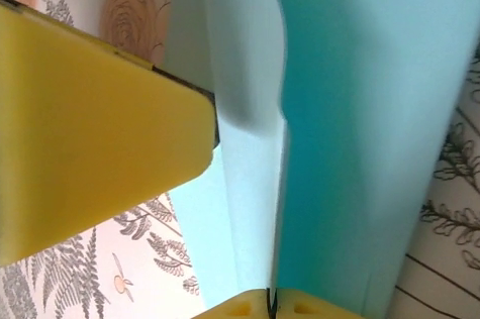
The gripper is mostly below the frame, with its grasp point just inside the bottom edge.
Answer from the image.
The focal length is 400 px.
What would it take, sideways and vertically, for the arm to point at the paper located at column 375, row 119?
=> right: 2.1 centimeters, up: 4.5 centimeters
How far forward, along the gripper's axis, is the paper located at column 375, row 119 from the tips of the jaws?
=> 0.6 centimeters
